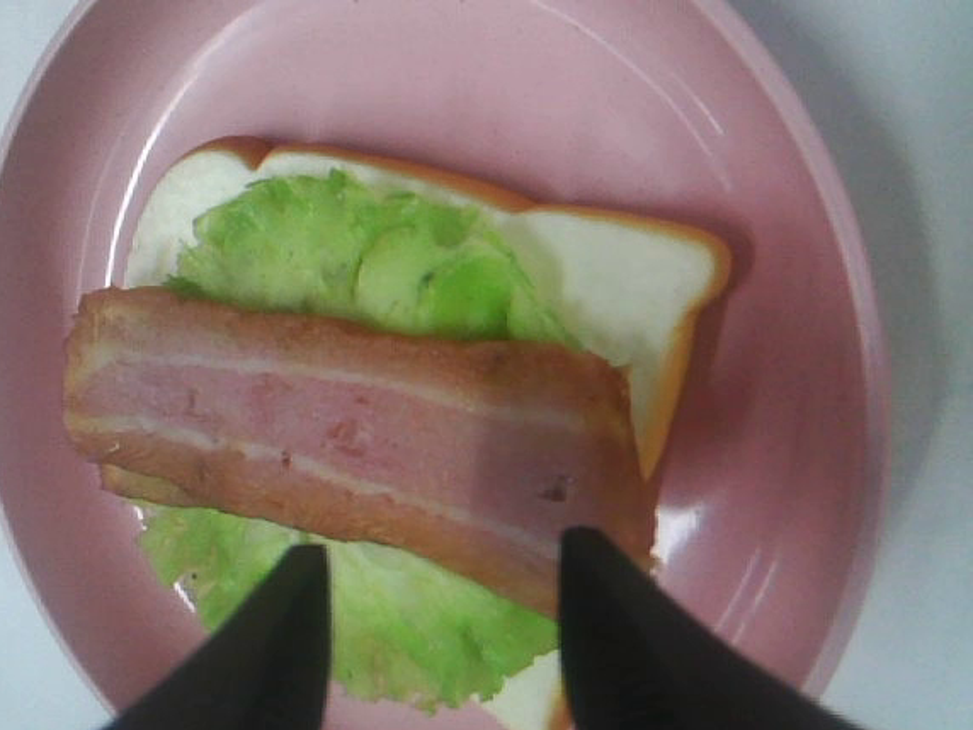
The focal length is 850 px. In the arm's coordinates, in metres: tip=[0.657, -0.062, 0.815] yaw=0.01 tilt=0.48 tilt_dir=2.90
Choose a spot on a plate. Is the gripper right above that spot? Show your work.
Plate: at (654, 109)
Where the gripper would land: (516, 506)
Offset right in the picture ≈ 0.013 m
Offset up in the picture ≈ 0.070 m
Picture right, in the arm's axes = (cos(yaw), sin(yaw)) = (cos(0.01), sin(0.01)) = (1.000, 0.010)
Picture up, in the arm's axes = (-sin(yaw), cos(yaw)) = (-0.010, 1.000)
Move = offset right × picture right + offset up × picture up = 0.013 × (1.000, 0.010) + 0.070 × (-0.010, 1.000) = (0.012, 0.070) m
Target = tip + move = (0.657, -0.062) + (0.012, 0.070) = (0.669, 0.008) m
Distance to move = √(0.012² + 0.070²) = 0.071 m
Lined up (within 0.02 m)? 0.071 ≥ 0.02, so no
